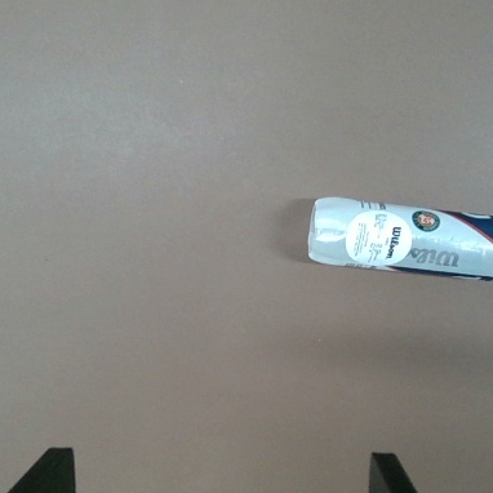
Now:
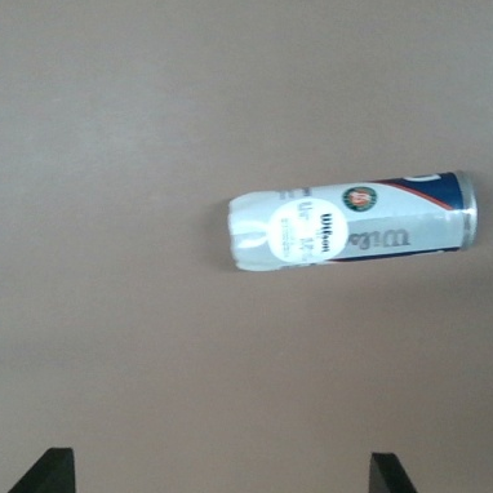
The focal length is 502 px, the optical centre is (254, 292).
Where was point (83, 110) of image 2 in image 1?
[202, 96]
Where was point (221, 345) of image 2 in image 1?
[269, 323]
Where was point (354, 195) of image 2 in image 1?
[421, 217]
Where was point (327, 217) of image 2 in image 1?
[397, 230]
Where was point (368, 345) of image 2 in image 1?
[395, 348]
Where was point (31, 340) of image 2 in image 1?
[100, 284]
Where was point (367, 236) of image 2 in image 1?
[425, 252]
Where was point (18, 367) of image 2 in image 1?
[81, 307]
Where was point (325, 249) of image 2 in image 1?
[389, 256]
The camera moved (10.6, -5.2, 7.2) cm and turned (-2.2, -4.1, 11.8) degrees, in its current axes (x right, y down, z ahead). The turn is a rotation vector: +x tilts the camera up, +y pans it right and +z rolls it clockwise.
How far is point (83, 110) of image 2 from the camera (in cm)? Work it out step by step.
In image 1: (202, 96)
Lens distortion: small
With the camera's turn undone = (202, 96) rotated by (2.2, 4.1, -11.8) degrees = (196, 86)
Disparity in x = 196 - 83 = 113 px
Pixels from centre = 196 - 254 = -58 px
Depth = (focal length · move right - pixels from centre · move ahead) / disparity = (502 · 10.6 - (-58) · 7.2) / 113 = (5321.2 - (-417.6)) / 113 = 5738.8 / 113 = 50.8 cm
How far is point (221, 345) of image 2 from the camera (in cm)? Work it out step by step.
In image 1: (269, 323)
Lens distortion: small
With the camera's turn undone = (269, 323) rotated by (2.2, 4.1, -11.8) degrees = (309, 296)
Disparity in x = 309 - 221 = 88 px
Pixels from centre = 309 - 254 = 55 px
Depth = (focal length · move right - pixels from centre · move ahead) / disparity = (502 · 10.6 - 55 · 7.2) / 88 = (5321.2 - 396) / 88 = 4925.2 / 88 = 56.0 cm
